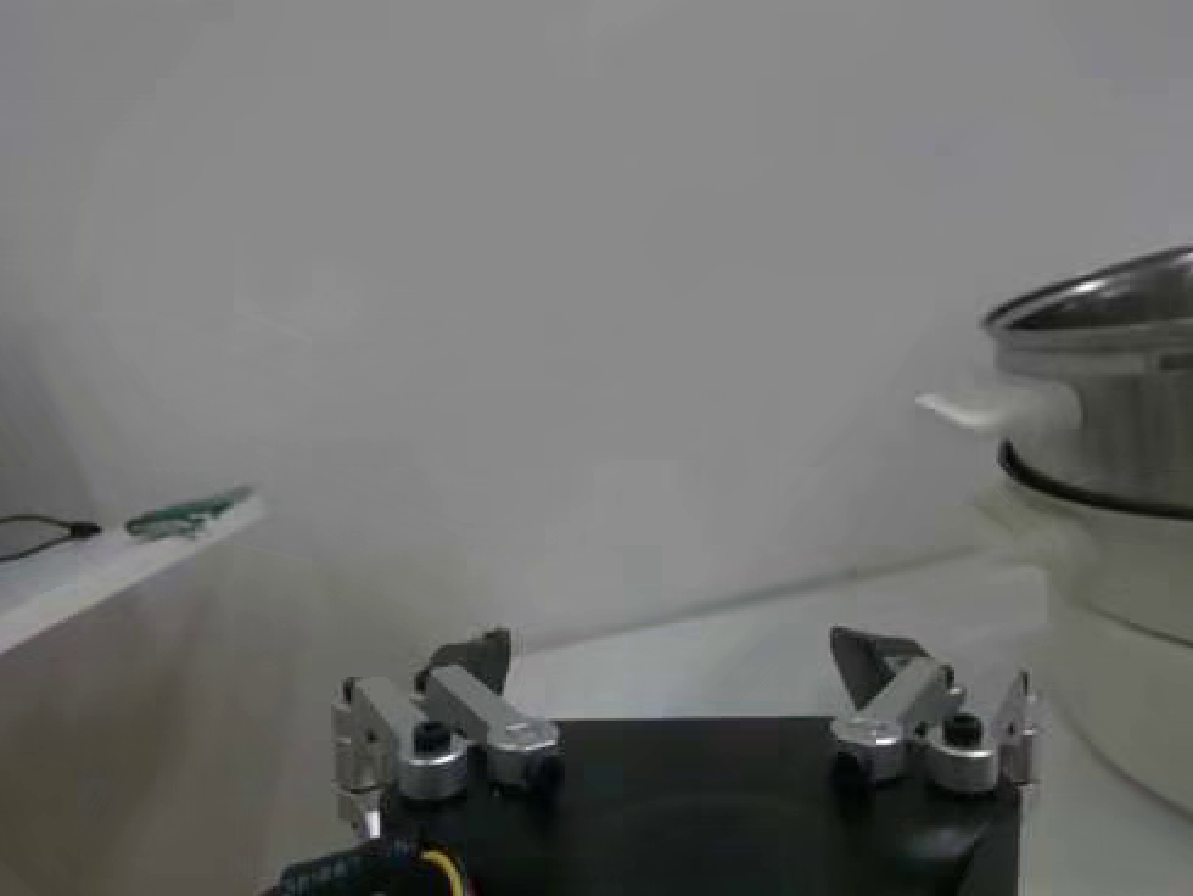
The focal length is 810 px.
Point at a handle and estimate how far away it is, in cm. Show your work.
Pixel: (1004, 405)
Endpoints: (935, 415), (1075, 396)
Size in pixels = √((1075 − 935)² + (415 − 396)²) = 141 px
Actual size ≈ 5.7 cm
Distance from the camera = focal length × actual size ÷ size in pixels = 810 × 5.7 ÷ 141 = 32.7 cm
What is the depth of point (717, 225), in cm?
64.9
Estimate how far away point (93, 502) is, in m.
0.749
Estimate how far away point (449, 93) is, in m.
0.650
